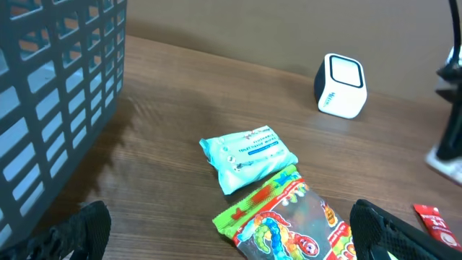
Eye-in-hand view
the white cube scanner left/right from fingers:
Right by 8.5 inches.
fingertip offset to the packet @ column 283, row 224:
Right by 2.1 inches, down by 4.5 inches, forward by 3.8 inches.
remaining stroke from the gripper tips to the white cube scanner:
15.0 inches.
